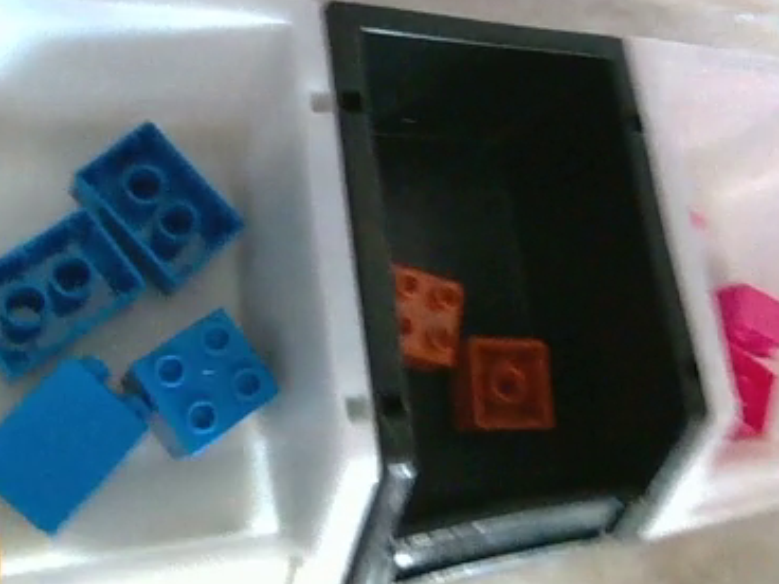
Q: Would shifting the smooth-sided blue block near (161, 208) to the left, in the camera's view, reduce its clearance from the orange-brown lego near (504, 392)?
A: no
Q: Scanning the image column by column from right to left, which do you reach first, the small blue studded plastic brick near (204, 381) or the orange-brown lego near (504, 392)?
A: the orange-brown lego
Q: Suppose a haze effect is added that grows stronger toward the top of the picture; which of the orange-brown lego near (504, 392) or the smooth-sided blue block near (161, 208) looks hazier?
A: the smooth-sided blue block
